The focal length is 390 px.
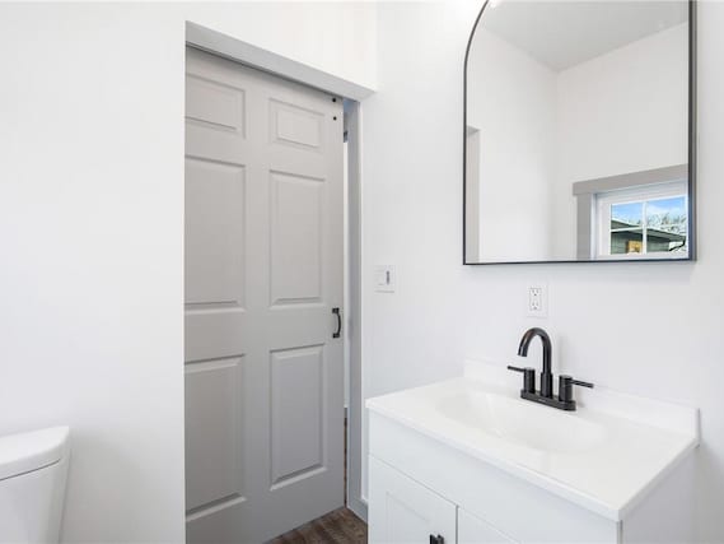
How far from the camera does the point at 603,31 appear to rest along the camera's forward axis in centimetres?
108

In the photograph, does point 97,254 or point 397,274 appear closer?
point 97,254

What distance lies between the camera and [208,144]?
1.52 metres

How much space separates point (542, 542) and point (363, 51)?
6.00 ft

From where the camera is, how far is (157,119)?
1.17 meters

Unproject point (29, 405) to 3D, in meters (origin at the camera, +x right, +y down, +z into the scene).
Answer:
(-0.87, 0.35, 0.98)

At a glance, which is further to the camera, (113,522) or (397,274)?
(397,274)

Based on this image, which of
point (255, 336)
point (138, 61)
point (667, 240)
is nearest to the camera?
point (667, 240)

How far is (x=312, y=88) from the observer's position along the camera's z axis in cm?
182

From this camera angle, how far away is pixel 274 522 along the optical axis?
1.71 m

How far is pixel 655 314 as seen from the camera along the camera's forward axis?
99 cm

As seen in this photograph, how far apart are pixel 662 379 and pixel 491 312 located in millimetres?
474

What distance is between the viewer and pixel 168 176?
1187 mm

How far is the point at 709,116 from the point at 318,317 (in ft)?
4.88

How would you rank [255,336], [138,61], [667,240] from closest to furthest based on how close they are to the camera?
1. [667,240]
2. [138,61]
3. [255,336]

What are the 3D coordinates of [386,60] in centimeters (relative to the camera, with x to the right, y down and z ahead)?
(10, -95, 176)

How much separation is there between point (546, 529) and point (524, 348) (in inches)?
18.1

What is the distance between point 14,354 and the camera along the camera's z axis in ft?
3.17

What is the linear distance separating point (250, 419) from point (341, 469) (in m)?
0.61

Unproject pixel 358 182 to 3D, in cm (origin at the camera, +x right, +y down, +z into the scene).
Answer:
(-2, -43, 189)

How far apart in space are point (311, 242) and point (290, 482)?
111 cm

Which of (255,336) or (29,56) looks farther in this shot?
(255,336)

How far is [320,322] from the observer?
188 centimetres
